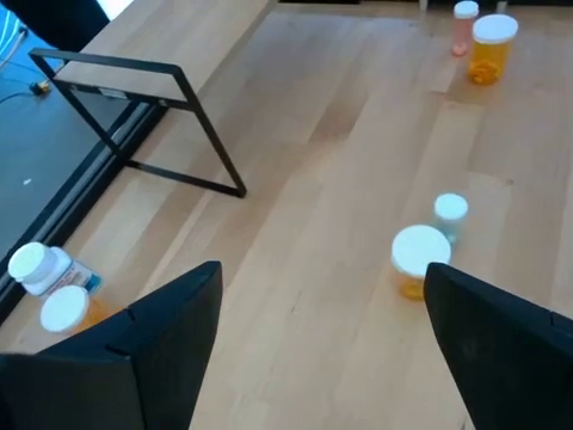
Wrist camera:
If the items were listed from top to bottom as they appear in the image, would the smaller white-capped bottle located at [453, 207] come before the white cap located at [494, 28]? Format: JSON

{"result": "no"}

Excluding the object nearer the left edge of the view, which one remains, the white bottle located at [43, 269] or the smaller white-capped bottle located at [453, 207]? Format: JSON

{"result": "the smaller white-capped bottle"}

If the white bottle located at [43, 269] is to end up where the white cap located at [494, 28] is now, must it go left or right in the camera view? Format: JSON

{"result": "right"}

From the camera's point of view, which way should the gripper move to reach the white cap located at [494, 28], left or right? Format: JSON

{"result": "right"}

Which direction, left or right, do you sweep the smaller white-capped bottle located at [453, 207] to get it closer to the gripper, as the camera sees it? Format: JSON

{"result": "left"}

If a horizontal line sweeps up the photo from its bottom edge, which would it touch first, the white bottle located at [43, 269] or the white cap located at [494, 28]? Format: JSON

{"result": "the white bottle"}

